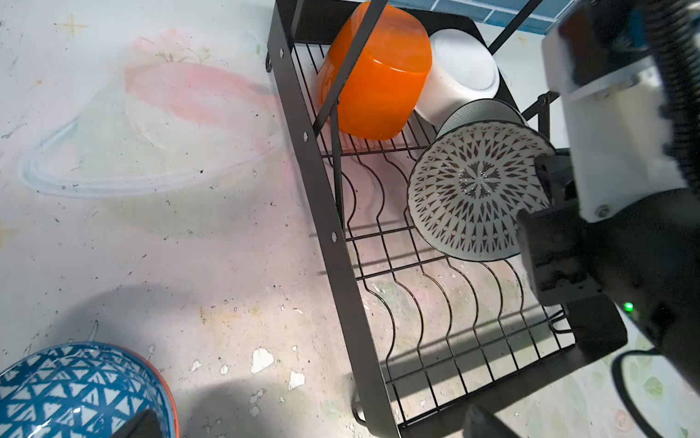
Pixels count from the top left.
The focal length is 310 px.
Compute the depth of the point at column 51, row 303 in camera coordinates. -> 21.1 cm
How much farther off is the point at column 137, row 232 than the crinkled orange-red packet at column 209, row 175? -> I don't see the crinkled orange-red packet anywhere in the frame.
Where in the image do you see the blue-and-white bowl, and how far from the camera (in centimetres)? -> column 40, row 417, 16.8 cm
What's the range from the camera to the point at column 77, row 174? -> 25.0 cm
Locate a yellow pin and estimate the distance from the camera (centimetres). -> I can't tell, because I don't see any yellow pin.
